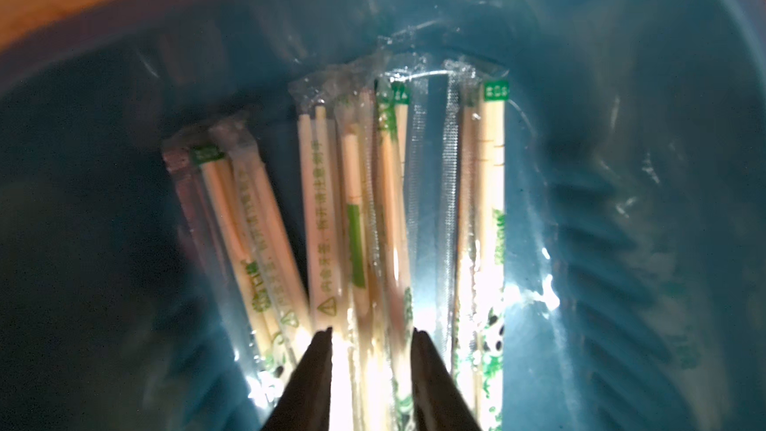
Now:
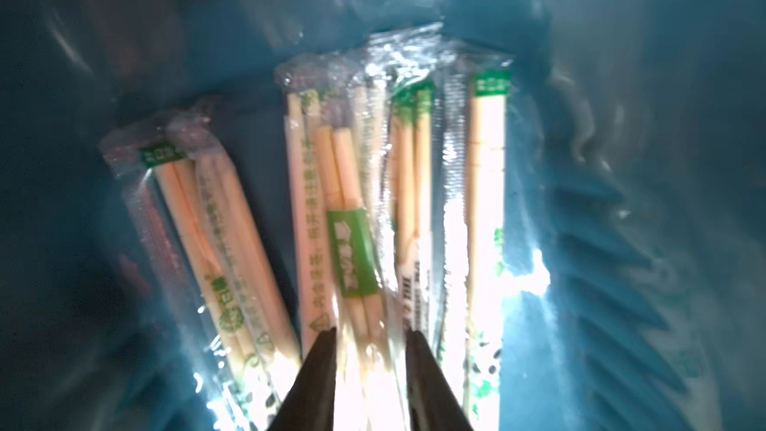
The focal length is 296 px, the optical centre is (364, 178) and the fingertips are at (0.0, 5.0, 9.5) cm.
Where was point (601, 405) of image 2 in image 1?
[601, 388]
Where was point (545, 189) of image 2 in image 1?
[548, 186]
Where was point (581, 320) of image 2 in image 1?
[581, 306]
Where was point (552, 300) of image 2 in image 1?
[554, 287]
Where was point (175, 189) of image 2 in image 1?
[217, 183]
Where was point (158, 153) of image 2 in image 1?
[205, 152]
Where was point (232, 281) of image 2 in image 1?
[261, 265]
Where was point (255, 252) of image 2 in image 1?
[280, 238]
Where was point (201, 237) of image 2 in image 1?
[236, 226]
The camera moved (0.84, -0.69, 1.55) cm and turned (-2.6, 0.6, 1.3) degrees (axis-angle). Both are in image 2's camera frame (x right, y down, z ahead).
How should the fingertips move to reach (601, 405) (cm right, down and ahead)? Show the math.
Same point in image 1: (601, 388)
Lens distortion: small
Corrected for the turn = (601, 388) rotated by (2.6, -0.6, -1.3) degrees = (593, 362)
Parallax in y = 362 - 405 = -43 px
Pixels from centre = 362 - 178 = 184 px
Depth = (focal length * move down - pixels from centre * move ahead) / parallax = (296 * (-0.69) - 184 * 1.55) / (-43) = (-204.24 - 285.2) / (-43) = -489.44 / (-43) = 11.4 cm
Right of the camera: about 9.1 cm
Down from the camera: about 8.2 cm
From the fingertips = (right, down, depth) - fingertips = (9.1, 8.2, 11.4) - (0.0, 5.0, 9.5) = (9.1, 3.2, 1.9) cm
Would the fingertips close on that exact spot? no
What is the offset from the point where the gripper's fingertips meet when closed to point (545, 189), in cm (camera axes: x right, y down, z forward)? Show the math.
Same point in image 1: (548, 186)
Lens distortion: small
Corrected for the turn = (548, 186) rotated by (2.6, -0.6, -1.3) degrees = (544, 168)
Parallax in y = 168 - 189 = -21 px
Pixels from centre = 168 - 178 = -10 px
Depth = (focal length * move down - pixels from centre * move ahead) / parallax = (296 * (-0.69) - (-10) * 1.55) / (-21) = (-204.24 - (-15.5)) / (-21) = -188.74 / (-21) = 9.0 cm
Right of the camera = (x - centre x) * depth / focal length = (545 - 364) * 9.0 / 296 = 5.5 cm
Down from the camera = (y - centre y) * depth / focal length = (189 - 178) * 9.0 / 296 = 0.3 cm
From the fingertips = (right, down, depth) - fingertips = (5.5, 0.3, 9.0) - (0.0, 5.0, 9.5) = (5.5, -4.7, -0.5) cm
Would the fingertips close on that exact spot? no
